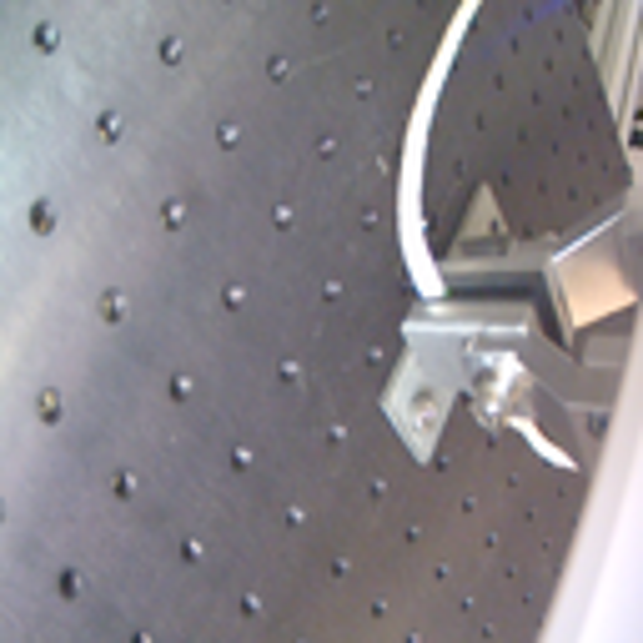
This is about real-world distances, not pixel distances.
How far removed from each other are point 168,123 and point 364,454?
0.335 feet

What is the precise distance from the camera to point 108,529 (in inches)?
5.06

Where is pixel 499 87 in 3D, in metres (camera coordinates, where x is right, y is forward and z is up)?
(0.085, 0.232, 0.084)

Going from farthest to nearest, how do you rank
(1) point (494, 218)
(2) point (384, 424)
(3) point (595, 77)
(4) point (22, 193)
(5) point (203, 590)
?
(3) point (595, 77) > (1) point (494, 218) > (2) point (384, 424) > (5) point (203, 590) > (4) point (22, 193)

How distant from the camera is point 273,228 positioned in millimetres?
159

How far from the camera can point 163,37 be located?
138 mm

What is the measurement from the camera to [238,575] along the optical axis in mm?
151

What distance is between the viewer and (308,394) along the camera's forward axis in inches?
6.55

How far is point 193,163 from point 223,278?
1.02 inches

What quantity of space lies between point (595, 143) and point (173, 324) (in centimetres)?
26.9

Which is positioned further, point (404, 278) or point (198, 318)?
point (404, 278)

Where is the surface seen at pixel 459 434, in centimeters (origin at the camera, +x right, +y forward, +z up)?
(5.7, 21.0, -3.3)

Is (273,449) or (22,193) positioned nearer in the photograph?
(22,193)

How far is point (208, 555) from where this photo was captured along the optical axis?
14.5cm

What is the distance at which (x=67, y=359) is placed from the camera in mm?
123

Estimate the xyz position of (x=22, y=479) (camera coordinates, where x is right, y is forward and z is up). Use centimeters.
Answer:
(-7.2, 11.6, -2.8)

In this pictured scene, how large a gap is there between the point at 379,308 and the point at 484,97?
0.097 meters

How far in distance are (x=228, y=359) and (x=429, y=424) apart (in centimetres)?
8.3

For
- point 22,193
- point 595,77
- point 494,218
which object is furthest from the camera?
point 595,77

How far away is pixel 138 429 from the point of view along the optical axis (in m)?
0.134

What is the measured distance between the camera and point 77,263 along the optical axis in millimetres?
125

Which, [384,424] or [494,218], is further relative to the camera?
[494,218]

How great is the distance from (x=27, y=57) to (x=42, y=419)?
68 millimetres
